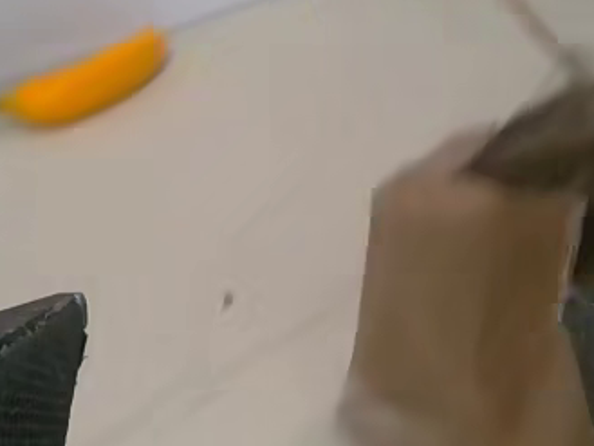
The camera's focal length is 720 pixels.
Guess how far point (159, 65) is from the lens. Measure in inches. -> 23.6 inches.
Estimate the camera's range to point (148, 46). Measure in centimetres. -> 58.7 centimetres.
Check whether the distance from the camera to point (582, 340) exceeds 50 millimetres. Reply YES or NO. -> YES.
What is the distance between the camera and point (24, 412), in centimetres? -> 7.7 centimetres.
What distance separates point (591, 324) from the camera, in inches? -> 3.8 inches.
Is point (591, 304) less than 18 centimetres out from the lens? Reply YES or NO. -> YES.
